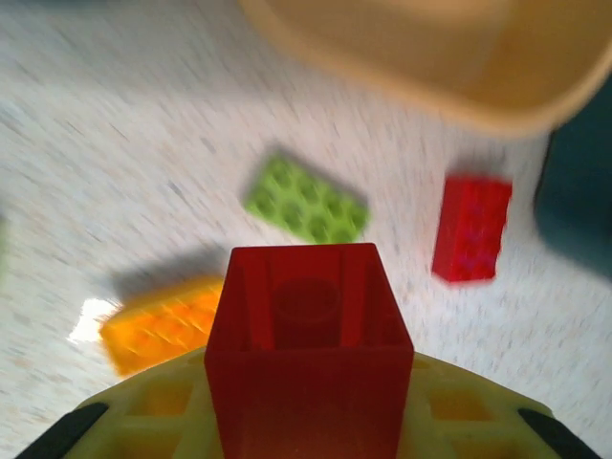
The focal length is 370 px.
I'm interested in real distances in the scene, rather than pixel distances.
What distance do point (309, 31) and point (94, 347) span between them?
0.190m

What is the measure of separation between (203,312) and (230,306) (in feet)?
0.399

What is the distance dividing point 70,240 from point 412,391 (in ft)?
0.556

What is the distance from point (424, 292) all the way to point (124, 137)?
191mm

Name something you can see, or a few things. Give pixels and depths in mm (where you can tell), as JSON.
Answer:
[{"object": "tabletop", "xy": [115, 144], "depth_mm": 167}, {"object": "red lego", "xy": [306, 353]}]

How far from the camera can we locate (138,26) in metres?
0.156

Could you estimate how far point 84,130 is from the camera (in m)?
0.162

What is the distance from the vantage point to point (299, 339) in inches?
2.90

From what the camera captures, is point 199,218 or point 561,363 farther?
point 561,363

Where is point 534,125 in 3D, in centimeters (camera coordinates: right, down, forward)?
(8.9, -4.0, 14.4)

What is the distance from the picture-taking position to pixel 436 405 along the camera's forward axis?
0.209ft

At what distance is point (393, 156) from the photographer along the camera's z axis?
20.4 cm

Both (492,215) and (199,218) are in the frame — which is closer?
(199,218)

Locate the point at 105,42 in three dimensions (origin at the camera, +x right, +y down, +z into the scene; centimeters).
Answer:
(-8.4, -7.8, 15.4)

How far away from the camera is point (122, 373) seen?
175mm

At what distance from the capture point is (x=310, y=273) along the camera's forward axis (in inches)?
3.12

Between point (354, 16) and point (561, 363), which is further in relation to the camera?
point (561, 363)

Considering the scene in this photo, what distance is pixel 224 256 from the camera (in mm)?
196
